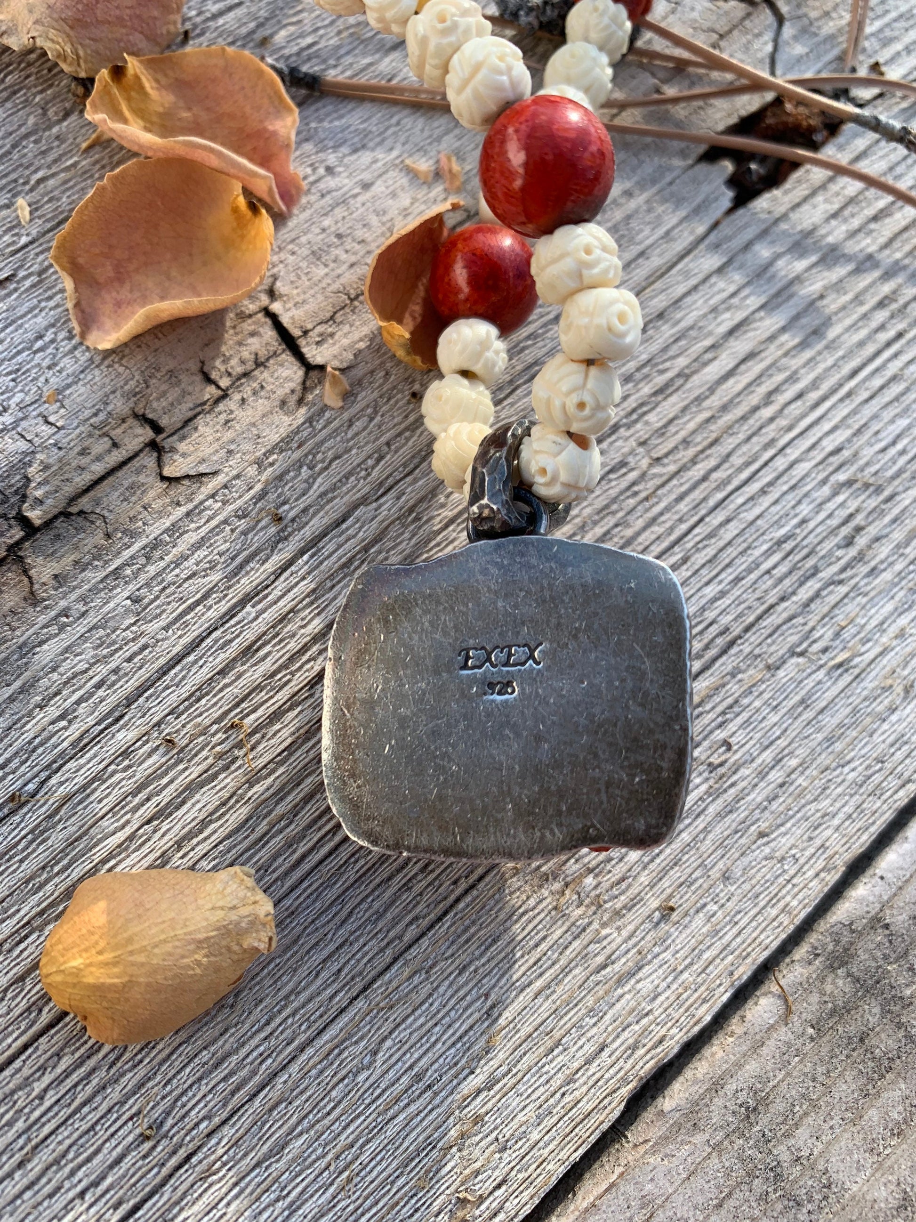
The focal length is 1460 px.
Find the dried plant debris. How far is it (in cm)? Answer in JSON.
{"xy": [154, 950], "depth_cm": 13.3}
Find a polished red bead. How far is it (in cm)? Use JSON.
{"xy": [546, 165], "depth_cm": 13.4}
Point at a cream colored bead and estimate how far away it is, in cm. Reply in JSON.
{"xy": [485, 81], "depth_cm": 13.9}
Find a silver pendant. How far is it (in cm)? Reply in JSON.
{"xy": [510, 692], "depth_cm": 13.0}
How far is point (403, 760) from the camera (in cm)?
13.0
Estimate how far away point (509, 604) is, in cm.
13.2
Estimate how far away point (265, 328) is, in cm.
15.4
